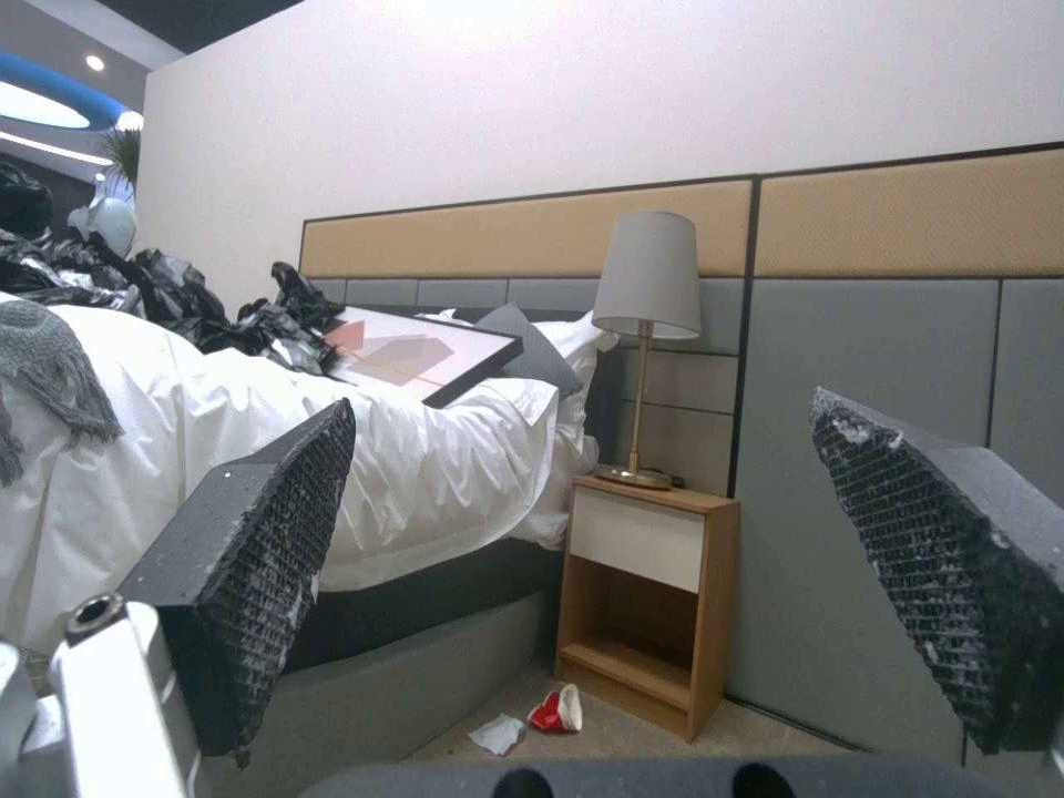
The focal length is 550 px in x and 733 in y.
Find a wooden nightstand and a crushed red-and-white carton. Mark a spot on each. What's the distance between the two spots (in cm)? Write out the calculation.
Wooden nightstand: at (644, 533), depth ~ 138.9 cm
Crushed red-and-white carton: at (559, 713), depth ~ 128.3 cm
Gap in the image plane ~ 37.3 cm
Depth gap = 138.9 - 128.3 = 10.6 cm
Total distance = sqrt(gap in the image plane**2 + depth gap**2) = sqrt(37.3**2 + 10.6**2) = 38.8 cm
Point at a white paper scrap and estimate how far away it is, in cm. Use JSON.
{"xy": [500, 733], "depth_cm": 123.8}
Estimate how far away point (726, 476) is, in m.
1.592
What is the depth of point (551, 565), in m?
1.551
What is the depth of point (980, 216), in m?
1.300
